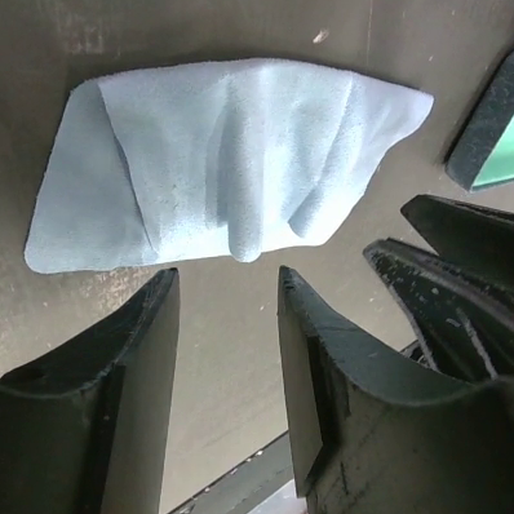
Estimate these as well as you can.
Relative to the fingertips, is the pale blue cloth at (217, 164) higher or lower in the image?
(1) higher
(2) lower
(1)
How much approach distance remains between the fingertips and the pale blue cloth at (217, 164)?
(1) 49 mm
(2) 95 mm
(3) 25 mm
(3)
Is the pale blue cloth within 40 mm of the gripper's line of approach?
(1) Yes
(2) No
(1)
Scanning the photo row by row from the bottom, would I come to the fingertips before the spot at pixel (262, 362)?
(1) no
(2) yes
(1)
